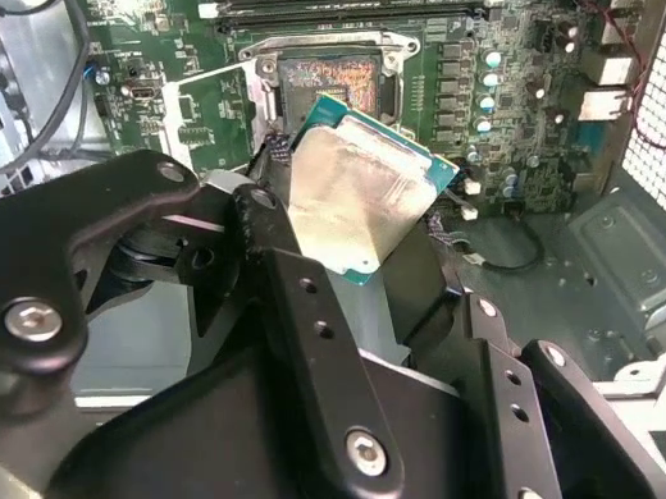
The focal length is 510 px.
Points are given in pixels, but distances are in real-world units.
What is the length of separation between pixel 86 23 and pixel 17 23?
0.183 feet

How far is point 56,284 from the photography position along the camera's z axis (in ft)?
0.213

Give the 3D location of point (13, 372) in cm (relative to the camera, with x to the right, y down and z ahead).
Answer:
(-3.5, 1.4, 5.4)

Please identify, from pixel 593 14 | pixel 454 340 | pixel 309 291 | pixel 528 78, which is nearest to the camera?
pixel 309 291

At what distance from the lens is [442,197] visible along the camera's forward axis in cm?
33.9

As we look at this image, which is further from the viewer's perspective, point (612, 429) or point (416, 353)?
point (416, 353)

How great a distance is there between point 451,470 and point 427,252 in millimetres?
73

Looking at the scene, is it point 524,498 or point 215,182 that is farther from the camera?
point 215,182

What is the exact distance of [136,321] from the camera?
290 millimetres

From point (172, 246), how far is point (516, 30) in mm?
253

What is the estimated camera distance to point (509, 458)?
7.4cm

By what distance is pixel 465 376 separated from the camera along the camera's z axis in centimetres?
9.7

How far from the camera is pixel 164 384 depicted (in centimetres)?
24.3

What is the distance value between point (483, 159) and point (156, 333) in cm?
22.6

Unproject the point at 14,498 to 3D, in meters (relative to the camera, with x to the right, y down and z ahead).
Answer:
(-0.034, 0.027, 0.053)

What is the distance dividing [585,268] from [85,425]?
0.920 feet

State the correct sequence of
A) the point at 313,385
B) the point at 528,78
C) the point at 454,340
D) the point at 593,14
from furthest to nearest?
the point at 528,78, the point at 593,14, the point at 454,340, the point at 313,385

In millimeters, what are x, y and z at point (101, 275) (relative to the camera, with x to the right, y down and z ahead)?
(-45, 5, 96)

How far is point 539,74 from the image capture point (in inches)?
11.61

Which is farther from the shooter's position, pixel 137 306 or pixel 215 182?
pixel 137 306

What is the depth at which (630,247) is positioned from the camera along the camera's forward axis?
26.3cm

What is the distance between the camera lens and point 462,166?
1.069 feet

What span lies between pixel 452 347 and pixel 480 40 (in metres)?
0.229
